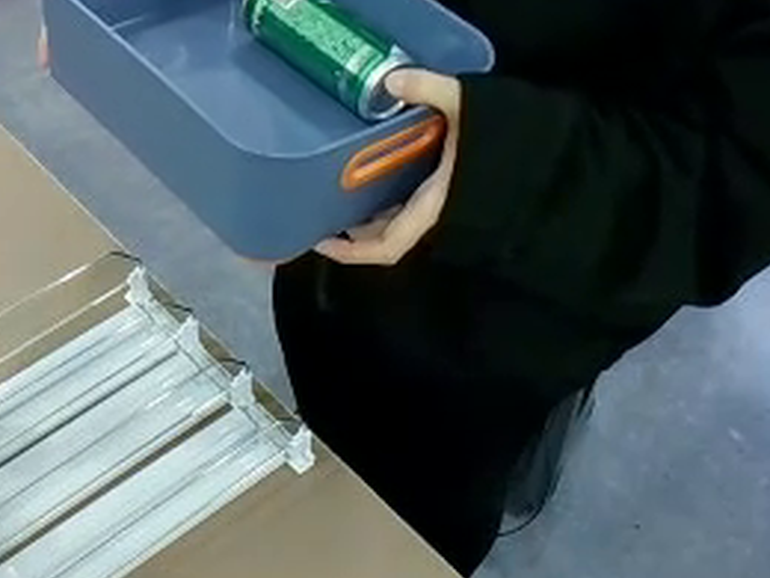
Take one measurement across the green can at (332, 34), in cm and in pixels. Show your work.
True size: about 5.5 cm
Endpoints: (302, 76), (350, 12)
Size in the image = sqrt((350 - 302)^2 + (76 - 12)^2) = 80 px
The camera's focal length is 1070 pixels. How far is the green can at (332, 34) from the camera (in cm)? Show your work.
Depth = focal length * true size / size in the image = 1070 * 5.5 / 80 = 73.6 cm
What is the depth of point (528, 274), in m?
0.66
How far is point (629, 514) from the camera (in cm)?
191.0
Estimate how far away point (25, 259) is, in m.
0.97
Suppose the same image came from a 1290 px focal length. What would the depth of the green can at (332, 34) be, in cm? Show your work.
Depth = focal length * true size / size in the image = 1290 * 5.5 / 80 = 88.7 cm
